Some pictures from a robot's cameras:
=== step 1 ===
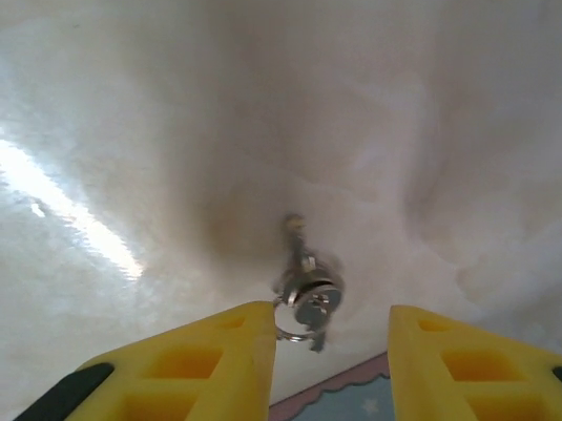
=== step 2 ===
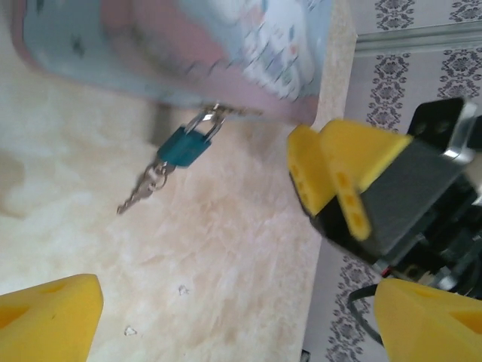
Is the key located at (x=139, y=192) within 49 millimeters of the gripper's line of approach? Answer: No.
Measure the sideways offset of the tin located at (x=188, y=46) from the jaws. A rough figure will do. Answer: Left 16 millimeters.
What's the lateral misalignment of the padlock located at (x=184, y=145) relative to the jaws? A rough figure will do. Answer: Left 31 millimeters.
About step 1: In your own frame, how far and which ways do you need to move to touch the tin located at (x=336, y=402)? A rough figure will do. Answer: Right 1 millimeter, then down 52 millimeters, then forward 16 millimeters.
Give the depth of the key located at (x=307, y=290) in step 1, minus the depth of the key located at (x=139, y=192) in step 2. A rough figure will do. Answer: -76 millimeters.
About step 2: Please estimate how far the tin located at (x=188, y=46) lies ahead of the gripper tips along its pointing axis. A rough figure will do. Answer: 36 millimeters.
